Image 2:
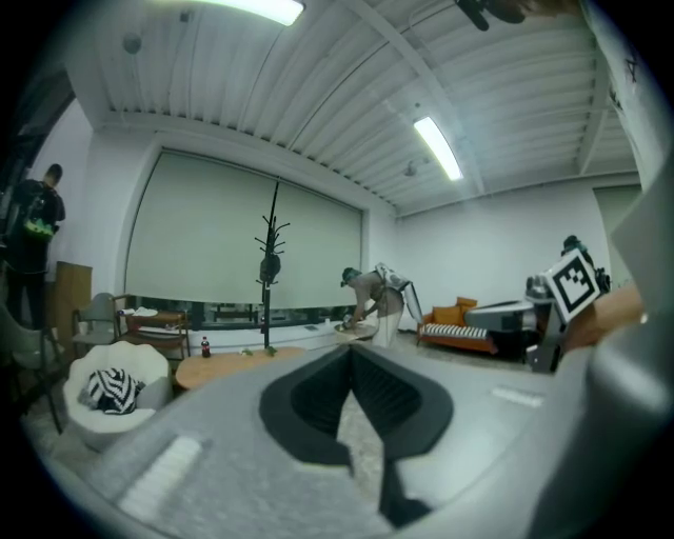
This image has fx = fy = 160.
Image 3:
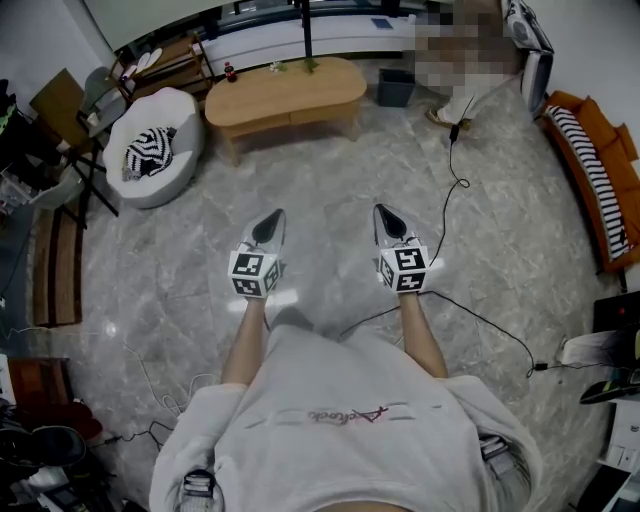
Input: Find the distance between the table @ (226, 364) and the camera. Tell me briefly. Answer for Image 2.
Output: About 2.7 ft from the camera.
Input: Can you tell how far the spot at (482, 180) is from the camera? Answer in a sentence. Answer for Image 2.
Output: The spot at (482, 180) sits about 6.3 ft away.
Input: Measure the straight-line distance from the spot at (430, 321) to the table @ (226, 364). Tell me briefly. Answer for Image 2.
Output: About 9.9 ft, straight-line.
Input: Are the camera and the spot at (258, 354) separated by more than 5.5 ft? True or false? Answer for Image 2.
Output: False
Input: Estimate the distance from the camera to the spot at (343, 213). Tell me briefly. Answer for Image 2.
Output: 9.3 ft.
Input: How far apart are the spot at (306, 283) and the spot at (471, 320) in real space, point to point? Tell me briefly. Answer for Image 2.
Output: About 7.3 ft, straight-line.
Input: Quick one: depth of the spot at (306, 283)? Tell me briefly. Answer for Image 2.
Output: Roughly 7.5 ft.
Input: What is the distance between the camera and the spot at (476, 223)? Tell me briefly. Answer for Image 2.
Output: Depth: 7.7 ft.
